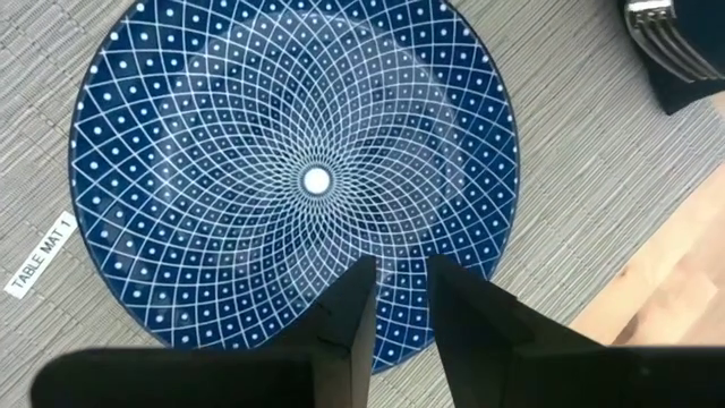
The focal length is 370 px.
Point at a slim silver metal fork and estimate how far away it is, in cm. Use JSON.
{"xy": [673, 57], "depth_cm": 21.6}
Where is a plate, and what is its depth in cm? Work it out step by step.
Position in the image: (292, 132)
Opposite edges: (71, 185), (517, 185)
Size in the image = 517 - 71 = 446 px
Physical size ≈ 21.6 cm
Distance = focal length · physical size / size in the image = 370 · 21.6 / 446 = 17.9 cm
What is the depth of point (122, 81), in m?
0.162
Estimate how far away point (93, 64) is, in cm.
15.6
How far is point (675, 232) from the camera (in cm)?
25.5
